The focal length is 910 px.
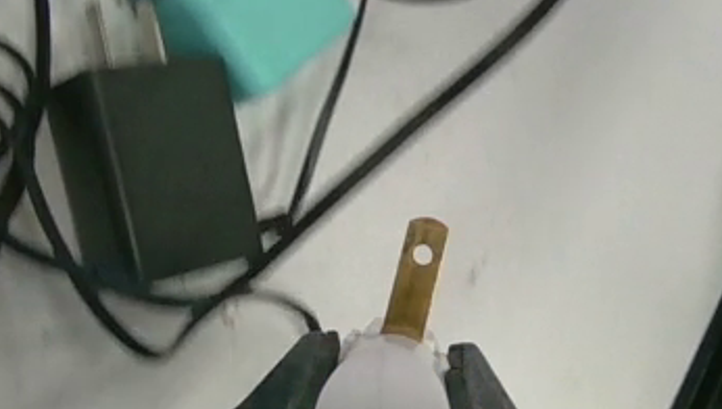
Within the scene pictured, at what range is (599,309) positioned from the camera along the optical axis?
13.00 inches

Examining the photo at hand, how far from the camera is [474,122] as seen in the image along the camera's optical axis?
298 mm

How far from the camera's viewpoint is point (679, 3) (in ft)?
1.256

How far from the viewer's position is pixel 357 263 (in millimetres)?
262

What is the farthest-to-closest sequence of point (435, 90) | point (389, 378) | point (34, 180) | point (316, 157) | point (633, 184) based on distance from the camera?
point (633, 184)
point (435, 90)
point (316, 157)
point (34, 180)
point (389, 378)

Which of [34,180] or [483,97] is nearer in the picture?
[34,180]

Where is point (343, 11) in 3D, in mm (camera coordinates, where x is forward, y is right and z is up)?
(234, -4, 49)

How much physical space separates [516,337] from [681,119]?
139 millimetres

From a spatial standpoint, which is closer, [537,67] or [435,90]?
[435,90]

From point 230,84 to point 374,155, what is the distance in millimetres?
66

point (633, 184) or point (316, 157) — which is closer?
point (316, 157)

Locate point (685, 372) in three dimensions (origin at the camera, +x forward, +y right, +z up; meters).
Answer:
(0.363, 0.135, -0.070)

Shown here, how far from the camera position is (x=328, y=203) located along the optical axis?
0.238m

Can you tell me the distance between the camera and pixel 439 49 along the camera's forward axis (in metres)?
0.291

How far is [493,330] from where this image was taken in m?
0.294

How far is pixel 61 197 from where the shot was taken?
0.209 metres

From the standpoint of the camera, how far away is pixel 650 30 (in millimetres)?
367

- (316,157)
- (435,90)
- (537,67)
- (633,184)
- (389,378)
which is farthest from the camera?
(633,184)

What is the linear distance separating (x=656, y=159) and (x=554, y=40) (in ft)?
0.241

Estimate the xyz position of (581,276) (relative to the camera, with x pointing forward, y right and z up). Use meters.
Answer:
(0.325, 0.081, -0.026)

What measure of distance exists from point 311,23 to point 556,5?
135 millimetres

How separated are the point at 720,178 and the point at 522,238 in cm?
13.7

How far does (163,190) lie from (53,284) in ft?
0.115
